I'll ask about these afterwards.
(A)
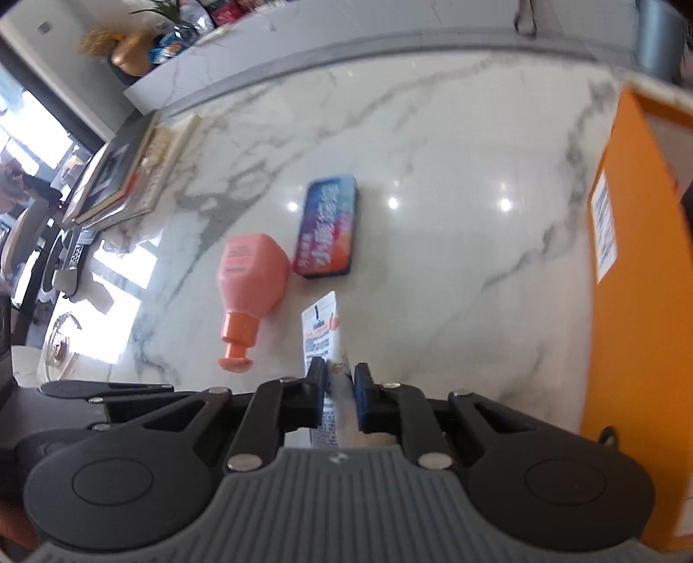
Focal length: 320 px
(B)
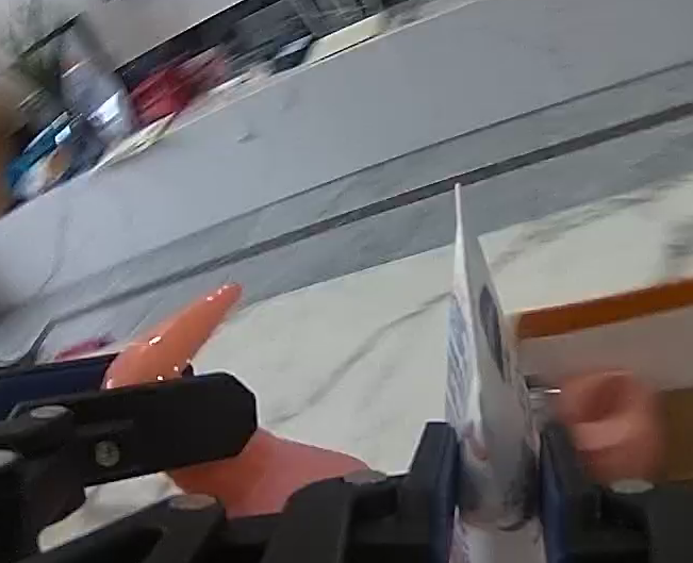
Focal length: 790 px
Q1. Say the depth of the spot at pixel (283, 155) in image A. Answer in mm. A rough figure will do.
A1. 336 millimeters.

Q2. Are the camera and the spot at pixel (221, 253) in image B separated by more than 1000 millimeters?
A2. Yes.

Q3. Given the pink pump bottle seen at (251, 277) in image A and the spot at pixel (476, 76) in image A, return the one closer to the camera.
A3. The pink pump bottle seen at (251, 277) in image A.

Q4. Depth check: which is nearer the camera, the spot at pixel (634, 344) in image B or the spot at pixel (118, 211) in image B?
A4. The spot at pixel (634, 344) in image B.

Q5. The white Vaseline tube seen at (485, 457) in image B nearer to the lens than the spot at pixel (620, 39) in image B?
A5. Yes.

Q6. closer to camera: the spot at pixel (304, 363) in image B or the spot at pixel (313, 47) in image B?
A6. The spot at pixel (304, 363) in image B.

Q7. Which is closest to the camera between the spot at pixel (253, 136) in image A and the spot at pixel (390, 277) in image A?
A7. The spot at pixel (390, 277) in image A.

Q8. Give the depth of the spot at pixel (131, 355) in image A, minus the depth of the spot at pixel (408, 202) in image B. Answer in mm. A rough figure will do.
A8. -1484 millimeters.

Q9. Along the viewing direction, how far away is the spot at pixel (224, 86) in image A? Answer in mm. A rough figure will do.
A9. 1530 millimeters.

